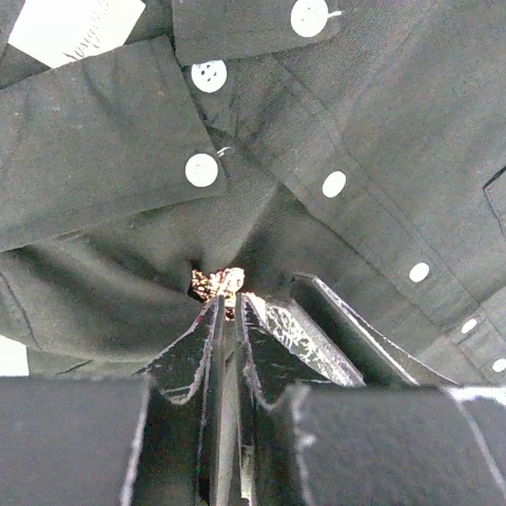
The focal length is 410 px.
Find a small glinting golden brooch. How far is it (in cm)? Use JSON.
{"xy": [220, 281], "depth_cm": 18.7}
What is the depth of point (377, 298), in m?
0.230
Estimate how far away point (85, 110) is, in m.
0.128
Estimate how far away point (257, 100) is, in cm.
14.3
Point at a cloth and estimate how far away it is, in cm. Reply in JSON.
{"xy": [396, 127], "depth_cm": 16.8}
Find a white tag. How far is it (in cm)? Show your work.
Position in the image: (75, 26)
Opposite edges: (11, 34), (129, 34)
Apparent size = 129 − 11 = 118 px
Actual size ≈ 3.2 cm
Distance from the camera = focal length × actual size ÷ apparent size = 410 × 3.2 ÷ 118 = 11.1 cm
